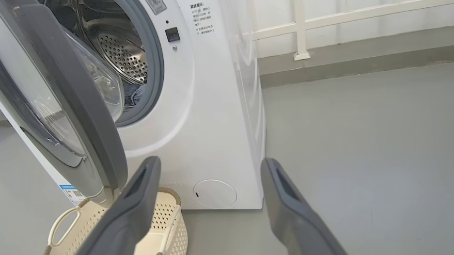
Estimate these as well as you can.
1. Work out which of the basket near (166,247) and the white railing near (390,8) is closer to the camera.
basket
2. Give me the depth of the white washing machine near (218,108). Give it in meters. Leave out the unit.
0.466
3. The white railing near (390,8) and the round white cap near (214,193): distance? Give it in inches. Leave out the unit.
39.4
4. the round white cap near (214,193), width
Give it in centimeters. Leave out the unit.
9.6
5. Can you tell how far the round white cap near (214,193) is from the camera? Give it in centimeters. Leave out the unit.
59.0
